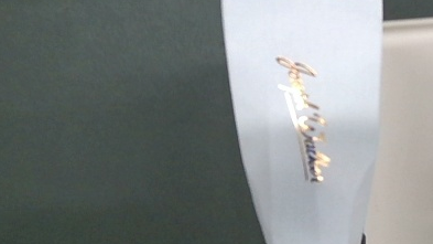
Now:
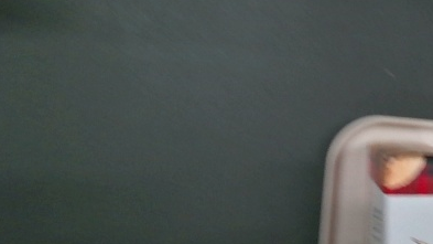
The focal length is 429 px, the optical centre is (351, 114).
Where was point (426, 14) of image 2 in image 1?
out of view
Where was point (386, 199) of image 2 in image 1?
moved
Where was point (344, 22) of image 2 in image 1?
out of view
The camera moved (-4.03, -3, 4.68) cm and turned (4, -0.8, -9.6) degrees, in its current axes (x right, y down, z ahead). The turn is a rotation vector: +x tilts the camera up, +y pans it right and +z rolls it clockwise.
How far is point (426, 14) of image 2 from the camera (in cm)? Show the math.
Match in image 1: out of view, so can't triangulate
Depth by eye ≈ 28.7 cm
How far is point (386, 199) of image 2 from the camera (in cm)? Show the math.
Match in image 1: it moved, so can't triangulate
Depth by eye ≈ 20.9 cm
